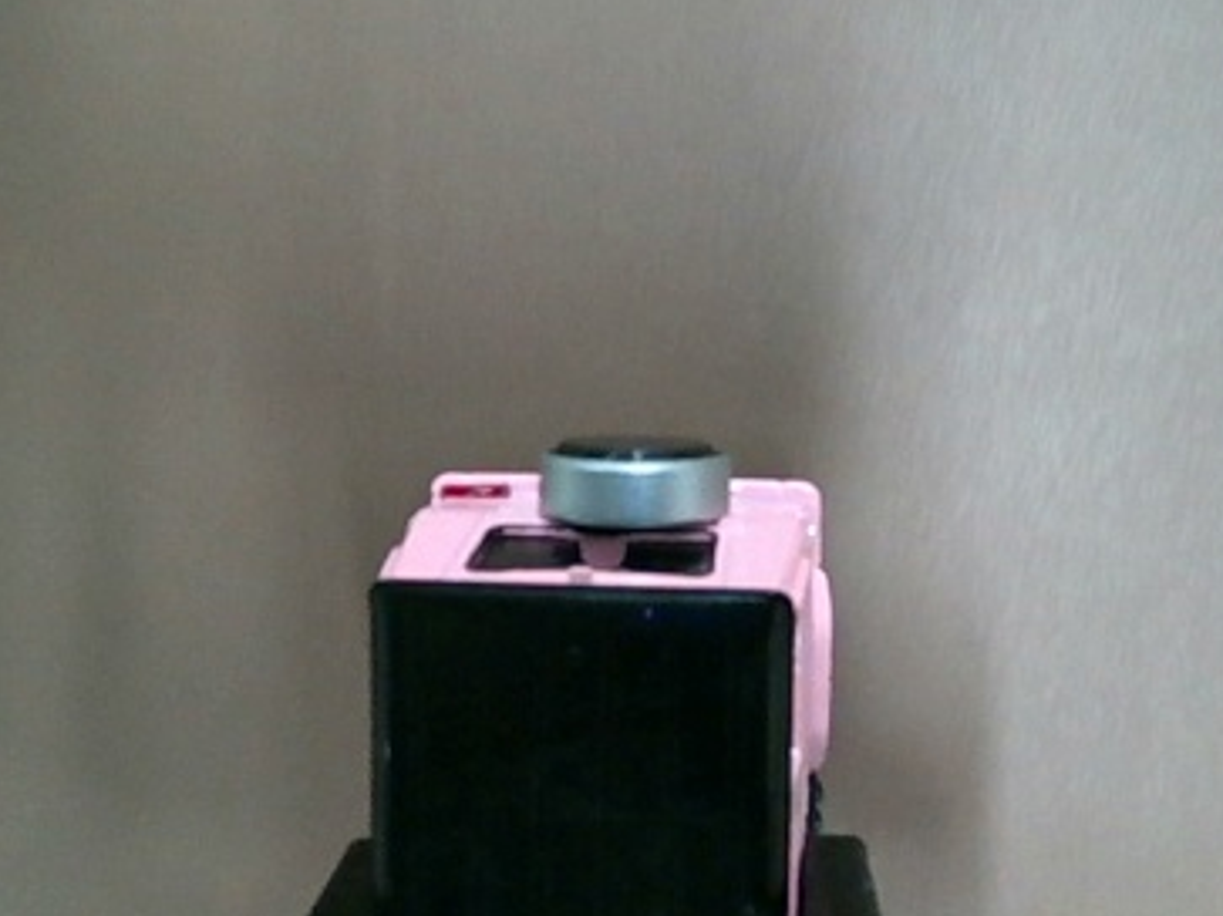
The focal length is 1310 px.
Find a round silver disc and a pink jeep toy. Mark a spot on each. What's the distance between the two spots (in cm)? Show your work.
Round silver disc: pixel (628, 483), depth ≈ 13.2 cm
Pink jeep toy: pixel (594, 799), depth ≈ 12.0 cm
Offset across the image ≈ 2.9 cm
Depth offset = 13.2 − 12.0 = 1.2 cm
Distance = √(offset across the image² + depth offset²) = √(2.9² + 1.2²) = 3.1 cm
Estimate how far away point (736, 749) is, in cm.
11.9
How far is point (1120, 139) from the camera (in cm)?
16.6
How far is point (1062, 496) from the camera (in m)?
0.170
